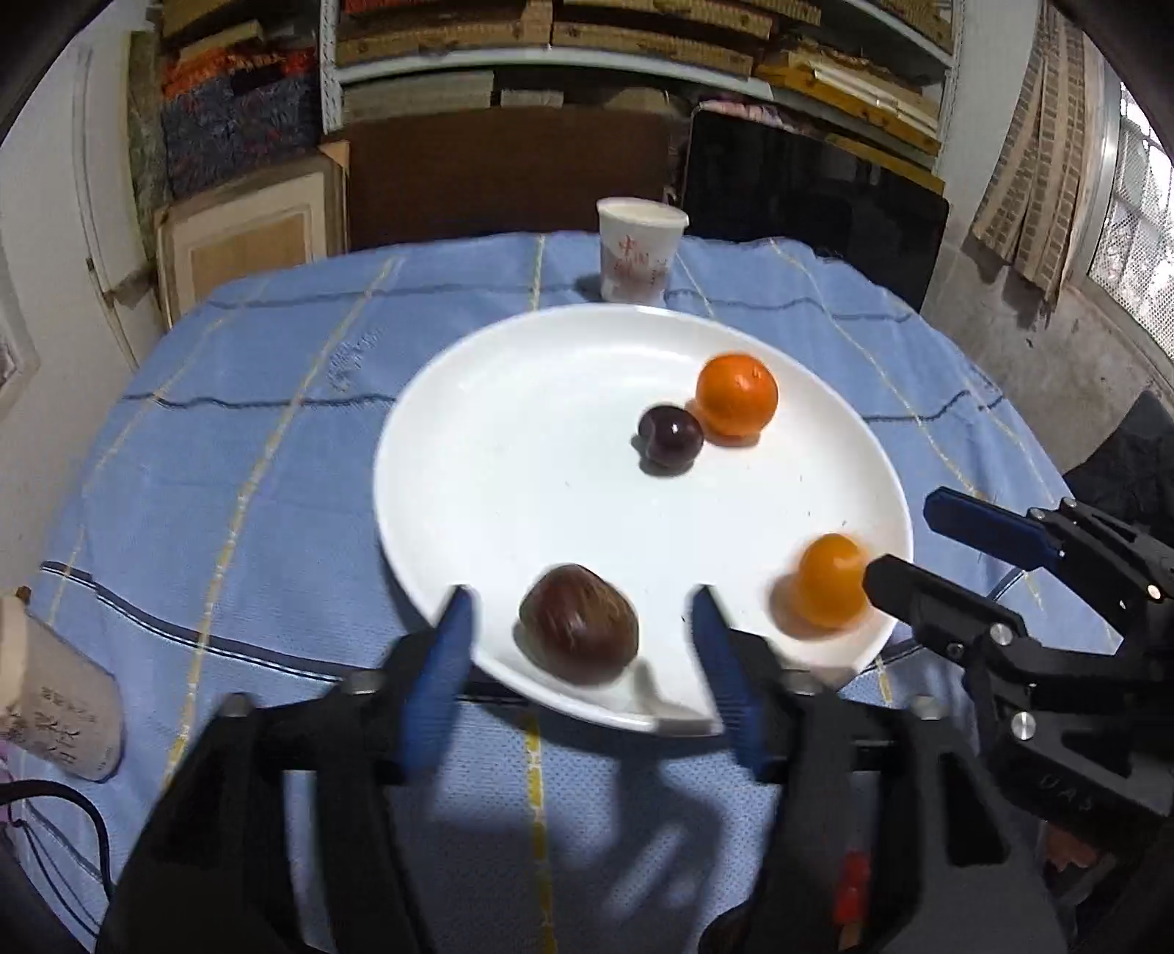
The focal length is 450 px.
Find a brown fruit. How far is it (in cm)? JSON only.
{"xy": [577, 635], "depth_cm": 13.2}
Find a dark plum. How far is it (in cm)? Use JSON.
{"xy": [668, 435], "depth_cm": 21.0}
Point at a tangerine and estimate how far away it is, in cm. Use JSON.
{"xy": [736, 395], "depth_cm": 22.1}
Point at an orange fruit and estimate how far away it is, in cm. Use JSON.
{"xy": [830, 578], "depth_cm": 14.7}
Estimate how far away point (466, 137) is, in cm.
84.0
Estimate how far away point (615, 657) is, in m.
0.135
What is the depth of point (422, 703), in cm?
7.2
